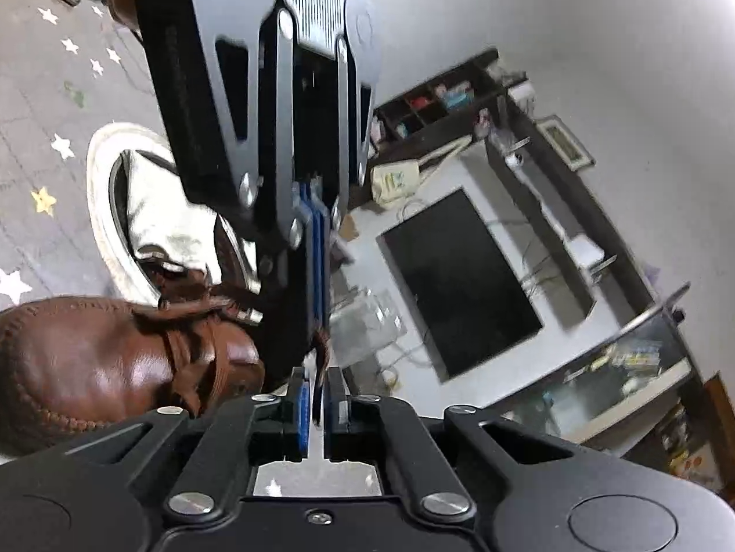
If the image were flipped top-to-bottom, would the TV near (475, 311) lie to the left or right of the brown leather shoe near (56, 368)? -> right
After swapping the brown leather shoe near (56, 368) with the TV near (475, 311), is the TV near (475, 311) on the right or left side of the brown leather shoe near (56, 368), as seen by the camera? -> left
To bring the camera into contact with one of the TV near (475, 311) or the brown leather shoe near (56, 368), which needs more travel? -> the TV
